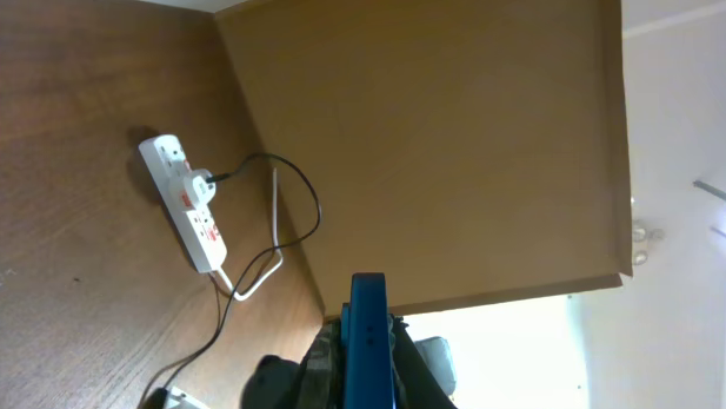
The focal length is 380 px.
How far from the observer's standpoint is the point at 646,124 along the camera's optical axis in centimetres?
214.4

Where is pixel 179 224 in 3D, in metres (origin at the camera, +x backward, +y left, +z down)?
(-0.546, 0.262, 0.029)

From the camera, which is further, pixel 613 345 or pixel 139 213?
pixel 613 345

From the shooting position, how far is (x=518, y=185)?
2.848 feet

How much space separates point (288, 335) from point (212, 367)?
27.2 centimetres

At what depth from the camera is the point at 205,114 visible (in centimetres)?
70.1

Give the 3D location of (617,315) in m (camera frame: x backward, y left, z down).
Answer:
(-2.691, -1.821, 0.793)

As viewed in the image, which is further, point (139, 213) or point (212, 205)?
point (212, 205)

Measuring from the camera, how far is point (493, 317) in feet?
9.420

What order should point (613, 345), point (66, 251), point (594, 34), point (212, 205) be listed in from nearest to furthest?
point (66, 251) → point (212, 205) → point (594, 34) → point (613, 345)

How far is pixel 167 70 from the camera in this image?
61.8cm

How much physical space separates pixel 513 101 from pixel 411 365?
0.834 metres

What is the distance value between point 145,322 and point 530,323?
2.933 m

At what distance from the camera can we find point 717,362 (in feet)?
8.767

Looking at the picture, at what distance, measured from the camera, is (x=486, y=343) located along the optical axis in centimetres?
296.7

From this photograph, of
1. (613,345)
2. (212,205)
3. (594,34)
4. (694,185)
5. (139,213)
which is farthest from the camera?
(613,345)

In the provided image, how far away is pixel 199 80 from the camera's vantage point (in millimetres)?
708

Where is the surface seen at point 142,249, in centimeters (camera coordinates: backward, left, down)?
(-47.7, 27.5, 5.6)

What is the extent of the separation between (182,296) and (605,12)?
0.889m

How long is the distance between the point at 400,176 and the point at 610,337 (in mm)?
2760

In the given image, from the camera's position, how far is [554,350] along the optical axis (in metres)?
2.907

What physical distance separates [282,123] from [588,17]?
67.0 cm

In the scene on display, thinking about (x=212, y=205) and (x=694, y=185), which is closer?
(x=212, y=205)
